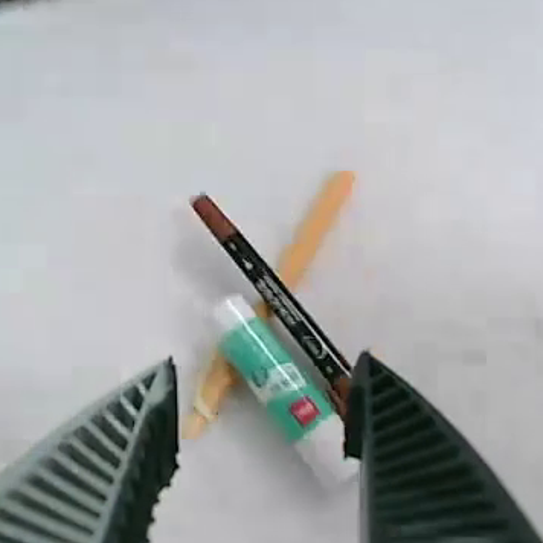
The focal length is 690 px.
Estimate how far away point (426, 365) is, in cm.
26.5
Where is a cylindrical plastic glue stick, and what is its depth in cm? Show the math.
Position in the image: (304, 415)
Opposite edges: (220, 302), (349, 476)
Size in the image = sqrt((349 - 220)^2 + (476 - 302)^2) = 217 px
True size ≈ 7.8 cm
Distance = focal length * true size / size in the image = 690 * 7.8 / 217 = 24.8 cm
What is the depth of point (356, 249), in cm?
29.4
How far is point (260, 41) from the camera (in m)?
0.36
